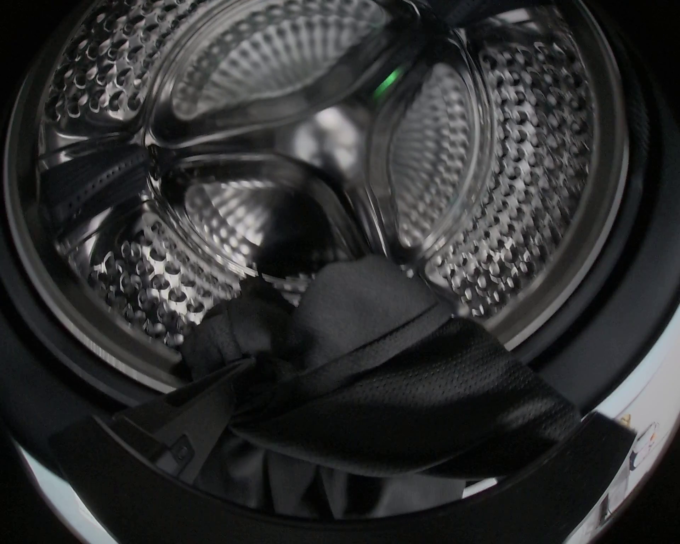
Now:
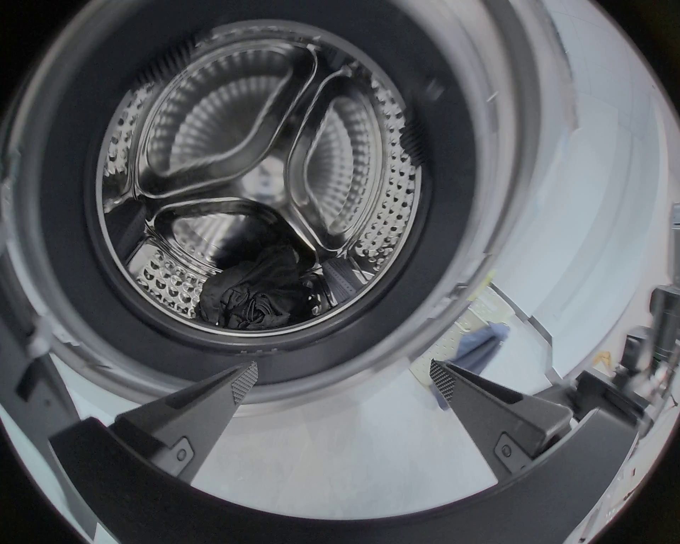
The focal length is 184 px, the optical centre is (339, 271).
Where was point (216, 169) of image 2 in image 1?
[260, 111]
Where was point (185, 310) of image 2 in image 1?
[171, 311]
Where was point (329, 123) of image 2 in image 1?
[431, 84]
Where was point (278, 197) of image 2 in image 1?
[344, 171]
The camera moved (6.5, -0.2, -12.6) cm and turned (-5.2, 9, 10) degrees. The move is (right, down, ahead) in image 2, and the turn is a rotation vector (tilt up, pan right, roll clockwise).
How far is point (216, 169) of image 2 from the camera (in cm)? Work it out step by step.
Same point in image 1: (260, 111)
Lens distortion: too large to triangulate
Estimated depth ≈ 25.3 cm
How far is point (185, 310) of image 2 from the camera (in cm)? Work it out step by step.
Same point in image 1: (171, 311)
Lens distortion: too large to triangulate
Estimated depth ≈ 26.3 cm
